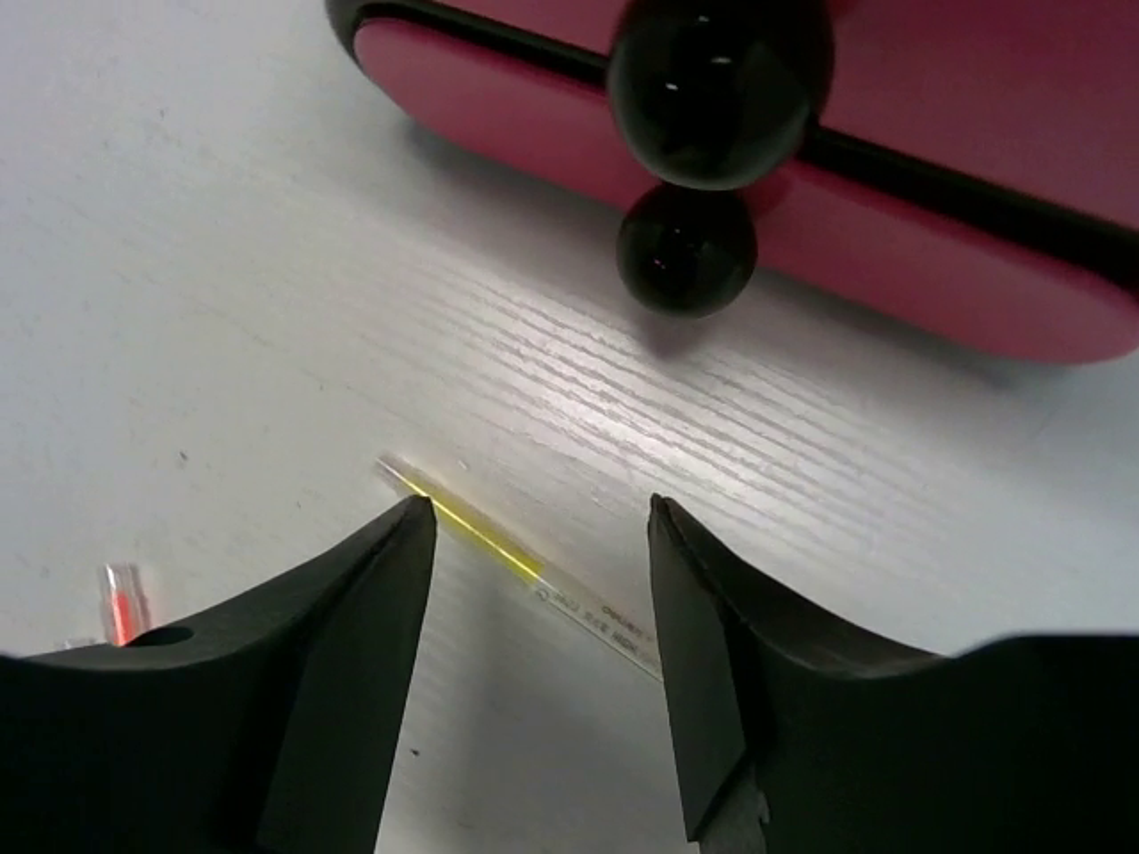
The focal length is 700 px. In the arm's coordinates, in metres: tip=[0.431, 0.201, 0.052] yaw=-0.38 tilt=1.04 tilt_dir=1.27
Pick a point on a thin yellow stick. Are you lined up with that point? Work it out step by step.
Thin yellow stick: at (484, 531)
Spot straight below the gripper: (563, 520)
Error right in the image ≈ -0.021 m
Error up in the image ≈ -0.003 m
Image right, in the arm's axes = (cos(yaw), sin(yaw)) = (cos(-0.38), sin(-0.38)) = (0.929, -0.371)
Image up, in the arm's axes = (-sin(yaw), cos(yaw)) = (0.371, 0.929)
Move = error right * image right + error up * image up = -0.021 * (0.929, -0.371) + (-0.003) * (0.371, 0.929) = (-0.021, 0.005) m
Target = tip + move = (0.431, 0.201) + (-0.021, 0.005) = (0.410, 0.206) m
Distance to move = sqrt((-0.021)^2 + 0.005^2) = 0.022 m
Lined up (within 0.02 m)? 0.022 >= 0.02, so no
